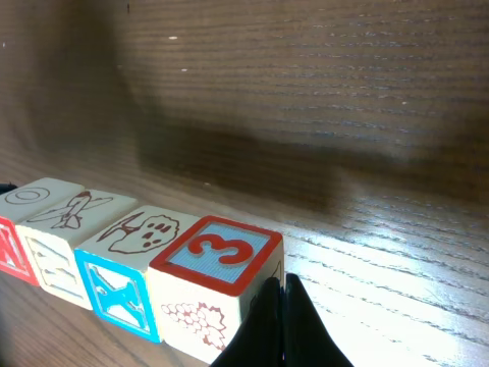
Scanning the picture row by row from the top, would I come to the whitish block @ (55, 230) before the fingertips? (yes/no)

yes

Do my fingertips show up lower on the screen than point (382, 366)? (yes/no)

no

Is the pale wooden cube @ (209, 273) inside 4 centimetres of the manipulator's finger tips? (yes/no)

yes

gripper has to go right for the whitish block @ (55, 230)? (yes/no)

no

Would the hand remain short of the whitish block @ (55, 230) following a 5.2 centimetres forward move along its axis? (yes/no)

no

